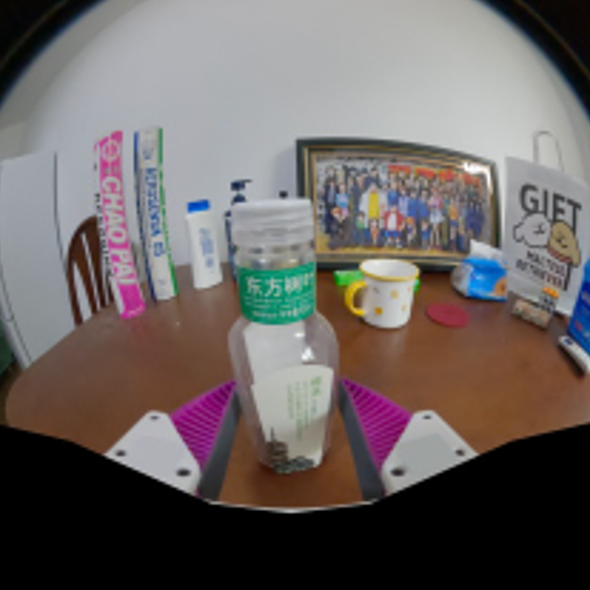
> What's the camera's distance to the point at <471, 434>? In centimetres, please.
17 cm.
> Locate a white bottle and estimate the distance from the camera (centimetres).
<203, 243>, 52 cm
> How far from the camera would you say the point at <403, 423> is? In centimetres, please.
That's 9 cm.
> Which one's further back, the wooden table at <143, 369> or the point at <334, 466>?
The wooden table at <143, 369> is the more distant one.
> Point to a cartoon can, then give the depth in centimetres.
I don't see the cartoon can anywhere in the frame.
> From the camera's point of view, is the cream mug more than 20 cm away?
yes
